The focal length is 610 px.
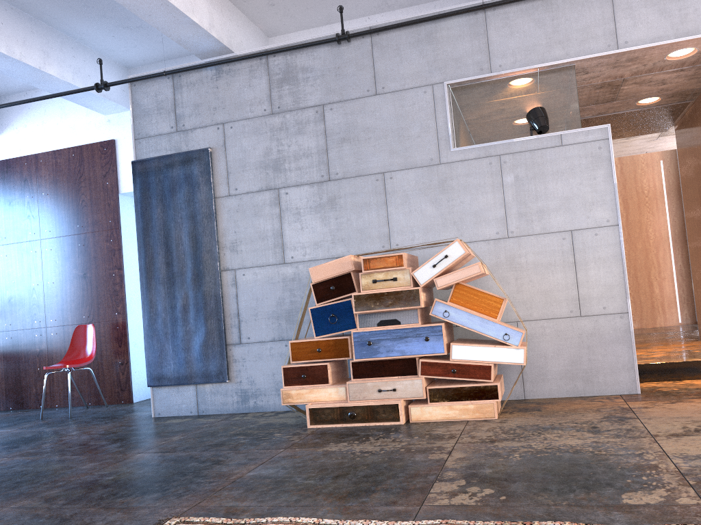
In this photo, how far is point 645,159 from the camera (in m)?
9.33

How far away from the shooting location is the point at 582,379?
15.9ft

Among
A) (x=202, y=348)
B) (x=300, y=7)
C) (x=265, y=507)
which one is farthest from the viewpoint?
(x=300, y=7)

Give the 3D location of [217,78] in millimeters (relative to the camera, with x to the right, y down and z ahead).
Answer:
(-1512, -1878, 5758)

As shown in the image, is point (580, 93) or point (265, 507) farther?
point (580, 93)

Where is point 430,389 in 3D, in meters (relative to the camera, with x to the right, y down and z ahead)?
(0.40, 0.83, 4.40)

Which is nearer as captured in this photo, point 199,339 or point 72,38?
point 199,339

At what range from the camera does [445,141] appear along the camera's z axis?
5174mm

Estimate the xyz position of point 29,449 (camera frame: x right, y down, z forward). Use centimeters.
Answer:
(-272, 136, 475)

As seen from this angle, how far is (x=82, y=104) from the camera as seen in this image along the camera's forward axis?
22.7 feet

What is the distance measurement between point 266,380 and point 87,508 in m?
2.59

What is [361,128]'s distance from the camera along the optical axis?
537 cm

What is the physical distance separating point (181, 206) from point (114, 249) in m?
1.92

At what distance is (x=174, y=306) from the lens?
5.77 metres

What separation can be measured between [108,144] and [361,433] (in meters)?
5.12

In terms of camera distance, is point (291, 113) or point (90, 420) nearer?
point (291, 113)

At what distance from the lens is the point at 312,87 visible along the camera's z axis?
5503mm

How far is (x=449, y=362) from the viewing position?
4369mm

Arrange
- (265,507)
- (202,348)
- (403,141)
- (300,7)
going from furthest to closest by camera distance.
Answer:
(300,7), (202,348), (403,141), (265,507)

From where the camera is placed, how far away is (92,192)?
24.0 ft

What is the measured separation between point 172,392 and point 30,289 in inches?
120

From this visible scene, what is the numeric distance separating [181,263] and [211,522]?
362 cm

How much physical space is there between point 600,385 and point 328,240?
8.45 feet
